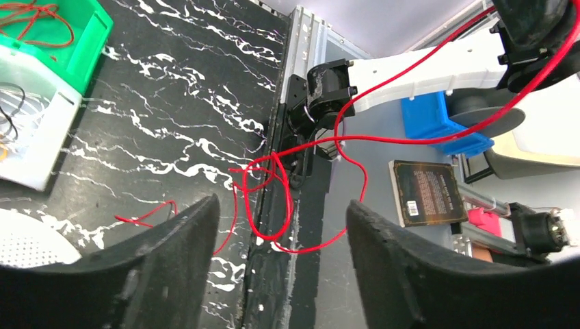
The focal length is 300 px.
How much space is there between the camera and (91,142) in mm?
369

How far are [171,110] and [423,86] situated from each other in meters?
0.36

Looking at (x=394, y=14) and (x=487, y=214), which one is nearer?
(x=394, y=14)

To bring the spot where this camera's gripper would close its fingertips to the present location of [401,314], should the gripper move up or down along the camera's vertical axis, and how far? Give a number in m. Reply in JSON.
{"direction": "down", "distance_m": 0.021}

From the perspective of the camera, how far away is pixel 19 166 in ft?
0.94

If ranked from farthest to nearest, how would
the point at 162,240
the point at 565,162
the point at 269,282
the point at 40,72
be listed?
the point at 565,162 → the point at 269,282 → the point at 40,72 → the point at 162,240

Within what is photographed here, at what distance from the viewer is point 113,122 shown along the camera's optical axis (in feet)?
1.28

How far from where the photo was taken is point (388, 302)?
0.09 metres

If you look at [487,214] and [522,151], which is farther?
[522,151]

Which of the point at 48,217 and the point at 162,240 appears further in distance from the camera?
the point at 48,217

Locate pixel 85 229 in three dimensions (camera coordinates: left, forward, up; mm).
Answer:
(232, 340, -72)

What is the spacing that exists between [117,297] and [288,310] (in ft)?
1.39

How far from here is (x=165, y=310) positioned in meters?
0.08

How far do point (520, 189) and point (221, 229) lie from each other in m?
2.12

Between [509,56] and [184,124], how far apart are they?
1.440 feet

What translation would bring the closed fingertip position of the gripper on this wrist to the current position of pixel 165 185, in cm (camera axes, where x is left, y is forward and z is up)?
(16.0, 25.1, -0.7)

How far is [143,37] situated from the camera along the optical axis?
0.45 metres

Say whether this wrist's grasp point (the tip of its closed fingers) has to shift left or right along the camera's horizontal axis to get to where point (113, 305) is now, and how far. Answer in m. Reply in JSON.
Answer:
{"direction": "left", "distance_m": 0.032}

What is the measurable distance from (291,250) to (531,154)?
194.1 centimetres

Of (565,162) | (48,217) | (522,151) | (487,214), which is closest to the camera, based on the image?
(48,217)

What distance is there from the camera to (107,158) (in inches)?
14.70

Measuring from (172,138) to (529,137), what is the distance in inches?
87.54

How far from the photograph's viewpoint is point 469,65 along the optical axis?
377 mm

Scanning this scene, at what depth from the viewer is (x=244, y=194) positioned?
45.2cm

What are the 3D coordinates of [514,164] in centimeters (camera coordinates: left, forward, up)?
(-137.0, 174.0, 1.5)

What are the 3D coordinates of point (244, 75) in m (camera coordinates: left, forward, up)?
(0.071, 0.526, 0.164)

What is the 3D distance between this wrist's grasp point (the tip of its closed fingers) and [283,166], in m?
0.35
